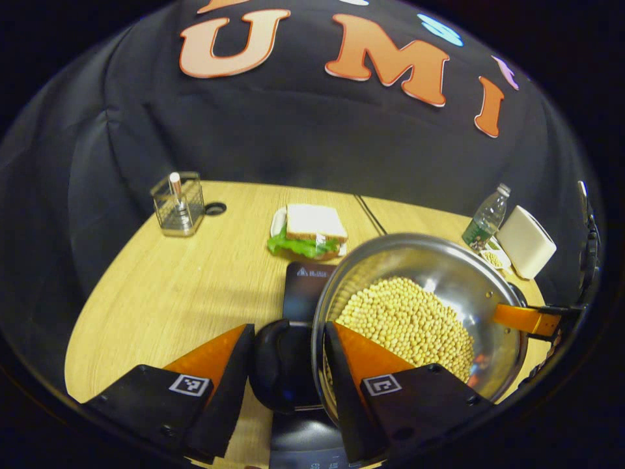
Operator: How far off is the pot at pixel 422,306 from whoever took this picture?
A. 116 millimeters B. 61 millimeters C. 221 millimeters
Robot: C
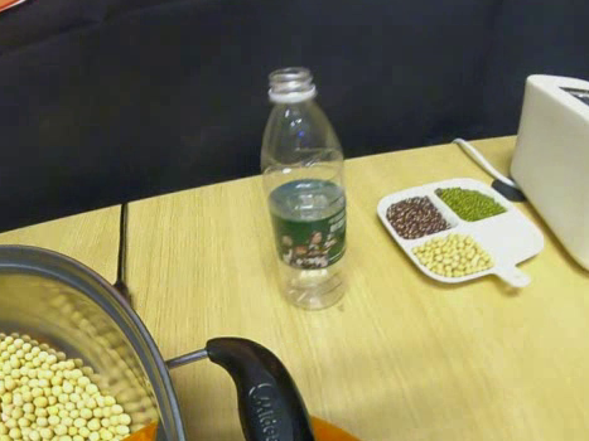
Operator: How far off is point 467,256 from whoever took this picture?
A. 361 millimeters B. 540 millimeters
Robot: A
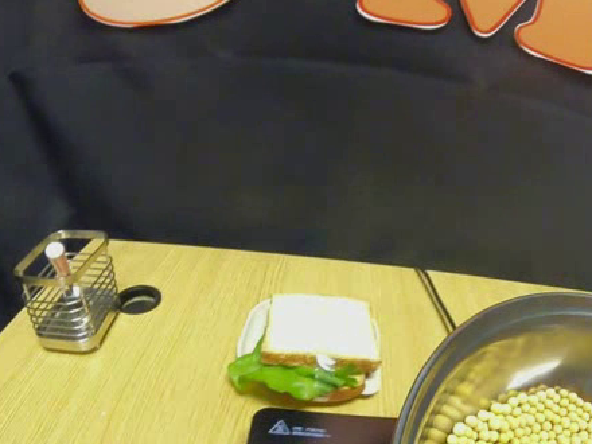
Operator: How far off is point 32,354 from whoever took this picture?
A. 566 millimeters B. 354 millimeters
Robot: B
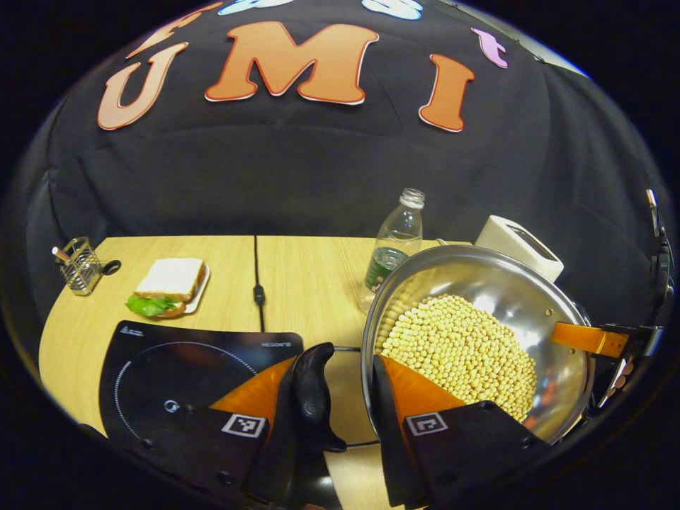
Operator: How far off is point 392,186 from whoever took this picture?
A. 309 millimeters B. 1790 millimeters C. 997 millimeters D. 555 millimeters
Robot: D
